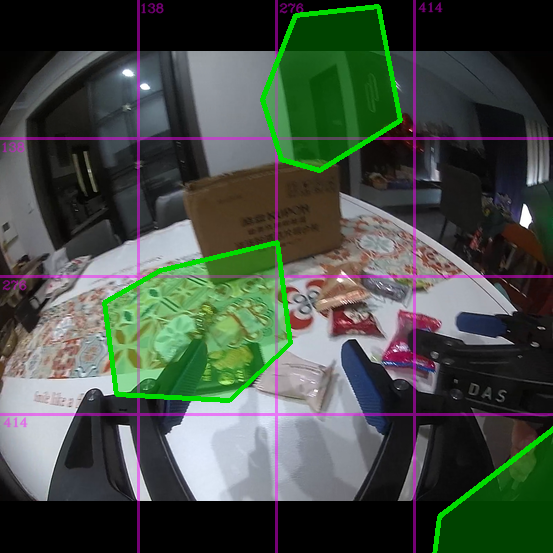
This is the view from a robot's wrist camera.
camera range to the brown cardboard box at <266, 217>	295mm.
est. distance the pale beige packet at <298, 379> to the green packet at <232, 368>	70mm.
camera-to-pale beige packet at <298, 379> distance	175mm.
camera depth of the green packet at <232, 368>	204mm.
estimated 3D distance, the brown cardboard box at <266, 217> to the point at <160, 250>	373mm.
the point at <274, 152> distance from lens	1272mm.
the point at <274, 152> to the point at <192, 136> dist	580mm.
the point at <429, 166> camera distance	2205mm.
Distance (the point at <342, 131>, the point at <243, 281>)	2970mm.
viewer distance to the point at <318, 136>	2865mm.
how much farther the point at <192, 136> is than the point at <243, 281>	730mm.
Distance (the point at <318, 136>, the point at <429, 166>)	1877mm.
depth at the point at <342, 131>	2214mm.
